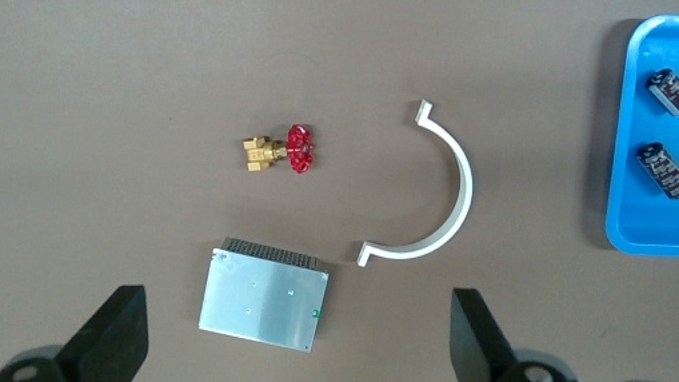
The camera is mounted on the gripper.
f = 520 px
**Keeping the camera still, which direction would the white curved clamp have to move to be centred left-to-right in the image? Answer left or right.**
left

**Gripper fingertips to the silver box seen at (x=266, y=291), straight line: more than 85 centimeters? Answer yes or no.**
No.

**Should the red-handled brass valve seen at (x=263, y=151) go left or right, in this view, to end up in line with the gripper?**
right

**With the red-handled brass valve as the fixed target, is the silver box seen at (x=266, y=291) moved down or up in the image?**
up

**If we drive the gripper forward 57 centimeters, do the fingertips go past the point where they'd be even with the white curved clamp? Answer yes or no.**
Yes.

**So if the arm pushes the gripper 23 centimeters forward, do the fingertips end up past the red-handled brass valve or not? Answer yes or no.**
No.

